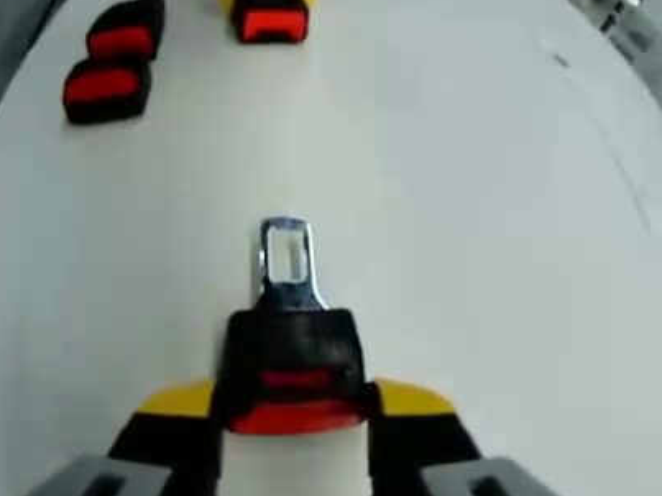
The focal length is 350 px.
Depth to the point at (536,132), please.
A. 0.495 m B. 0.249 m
B
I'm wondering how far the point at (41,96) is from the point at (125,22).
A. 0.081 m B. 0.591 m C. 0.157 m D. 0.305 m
A
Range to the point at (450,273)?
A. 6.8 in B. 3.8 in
A
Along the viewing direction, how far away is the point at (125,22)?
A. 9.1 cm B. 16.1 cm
B
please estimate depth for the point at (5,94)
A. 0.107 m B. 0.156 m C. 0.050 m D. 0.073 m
B
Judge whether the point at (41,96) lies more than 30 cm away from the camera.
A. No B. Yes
A
